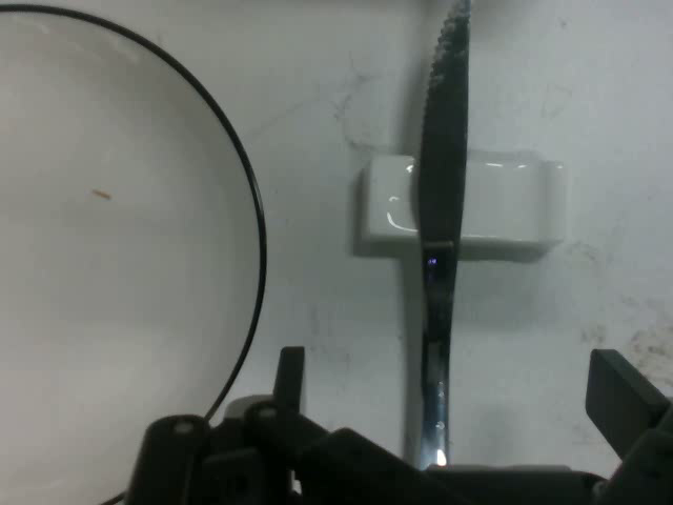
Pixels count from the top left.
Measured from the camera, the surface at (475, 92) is 25.0 cm away.
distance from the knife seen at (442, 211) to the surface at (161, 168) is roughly 10.7 cm
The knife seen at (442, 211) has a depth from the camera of 22.8 cm.
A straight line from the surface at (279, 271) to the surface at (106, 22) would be 11.0 cm long.
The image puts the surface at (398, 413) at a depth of 23.5 cm.
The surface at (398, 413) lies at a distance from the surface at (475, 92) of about 12.7 cm.
